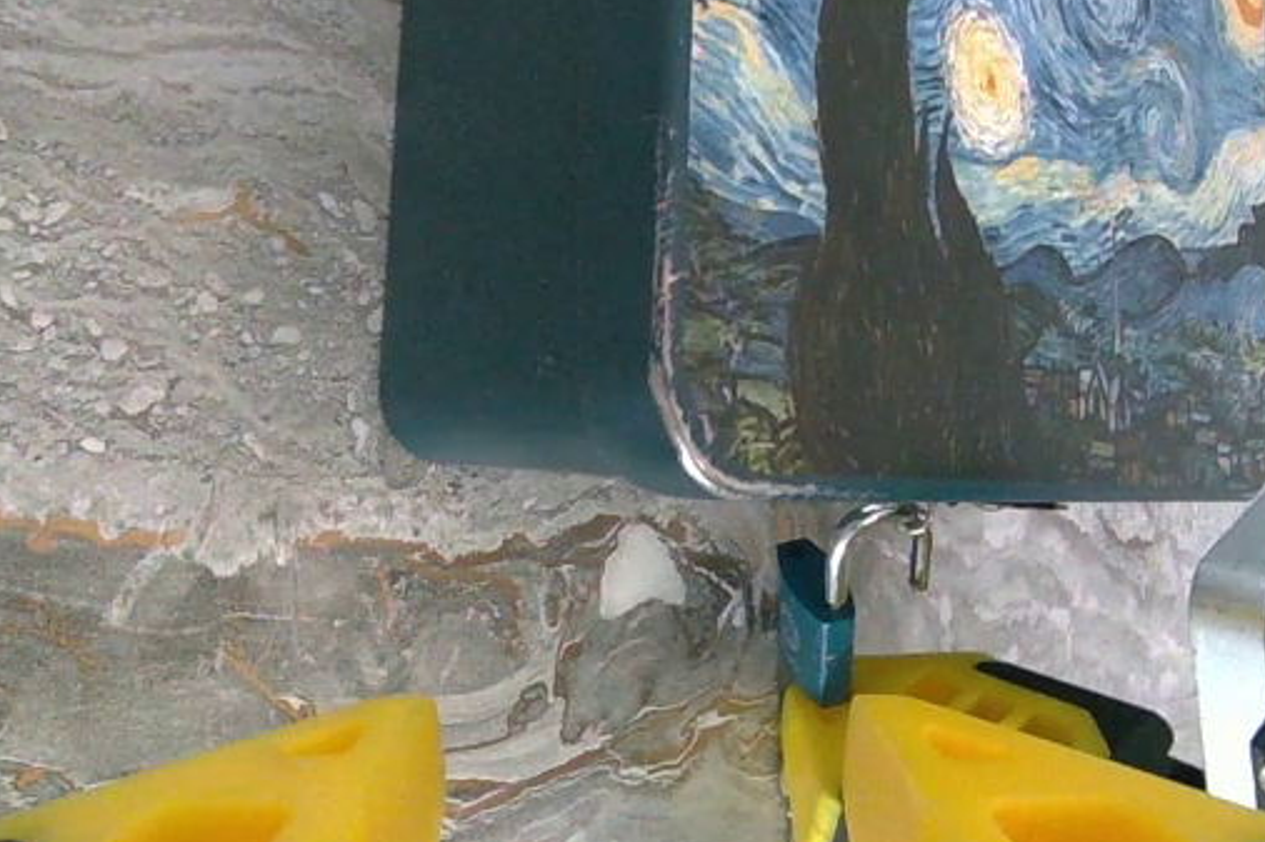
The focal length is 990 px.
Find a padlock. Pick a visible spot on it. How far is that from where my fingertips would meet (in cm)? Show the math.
Where the fingertips would meet: at (643, 750), depth ~ 9.3 cm
Padlock: at (813, 628), depth ~ 19.5 cm
Ahead = object depth - fingertip depth = 19.5 - 9.3 = 10.2 cm
Right of the fingertips ~ 3.5 cm
Down from the fingertips ~ 1.4 cm
Distance = sqrt(ahead**2 + right**2 + down**2) = sqrt(10.2**2 + 3.5**2 + 1.4**2) = 10.9 cm
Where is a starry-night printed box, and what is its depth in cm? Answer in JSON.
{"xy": [831, 111], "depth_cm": 12.0}
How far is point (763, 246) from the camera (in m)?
0.111
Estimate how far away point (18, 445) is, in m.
0.129
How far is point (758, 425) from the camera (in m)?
0.110
